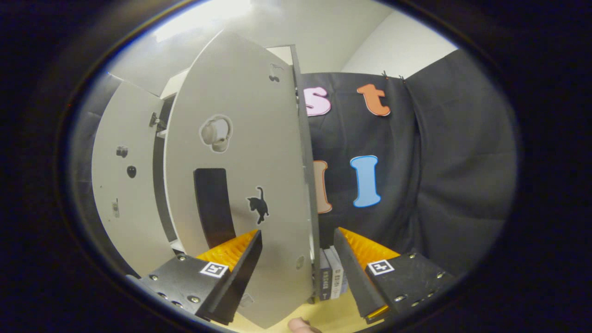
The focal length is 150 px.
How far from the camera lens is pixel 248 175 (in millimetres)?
192

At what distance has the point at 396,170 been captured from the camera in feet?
2.339

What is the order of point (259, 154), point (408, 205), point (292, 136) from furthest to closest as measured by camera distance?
point (408, 205), point (292, 136), point (259, 154)

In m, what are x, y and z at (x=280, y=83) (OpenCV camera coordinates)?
(-0.036, -0.209, 0.267)

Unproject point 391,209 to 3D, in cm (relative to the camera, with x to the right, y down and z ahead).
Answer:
(55.3, 26.1, 71.6)

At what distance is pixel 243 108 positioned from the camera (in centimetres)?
19.1

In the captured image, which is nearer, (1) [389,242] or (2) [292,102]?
(2) [292,102]

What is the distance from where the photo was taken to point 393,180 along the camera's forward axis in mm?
715

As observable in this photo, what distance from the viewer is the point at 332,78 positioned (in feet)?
2.498

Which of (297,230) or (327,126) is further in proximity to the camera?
(327,126)

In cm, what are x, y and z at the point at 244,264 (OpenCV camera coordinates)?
(-3.8, 7.8, 8.2)

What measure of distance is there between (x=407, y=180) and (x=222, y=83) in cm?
97.3

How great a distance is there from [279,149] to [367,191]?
649 mm

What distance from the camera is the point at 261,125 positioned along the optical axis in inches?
8.62

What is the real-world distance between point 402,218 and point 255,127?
1.004m

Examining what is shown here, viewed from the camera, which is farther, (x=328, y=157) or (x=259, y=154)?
(x=328, y=157)

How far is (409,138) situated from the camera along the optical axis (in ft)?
2.299

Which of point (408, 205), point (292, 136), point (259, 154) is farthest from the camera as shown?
point (408, 205)

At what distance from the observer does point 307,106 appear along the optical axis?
0.770m

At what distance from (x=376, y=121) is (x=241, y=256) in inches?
35.42

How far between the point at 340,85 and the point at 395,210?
929 millimetres

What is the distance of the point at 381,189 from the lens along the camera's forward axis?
720 millimetres

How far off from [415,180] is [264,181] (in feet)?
3.079
